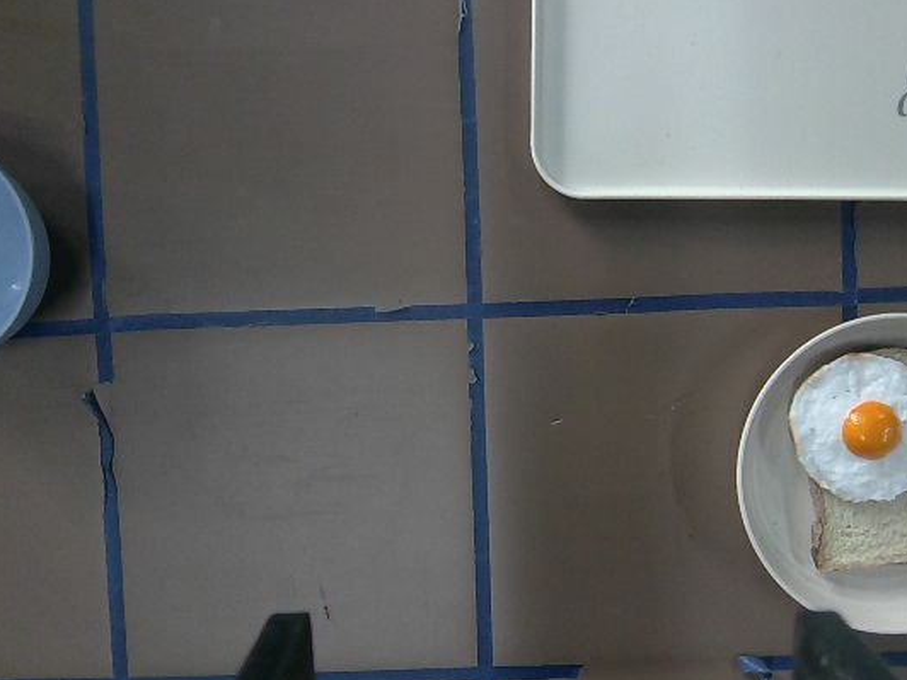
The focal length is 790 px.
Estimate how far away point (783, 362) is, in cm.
50.9
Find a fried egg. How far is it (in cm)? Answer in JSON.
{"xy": [865, 413], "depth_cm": 47.8}
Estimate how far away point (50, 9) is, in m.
0.50
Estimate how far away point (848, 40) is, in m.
0.50
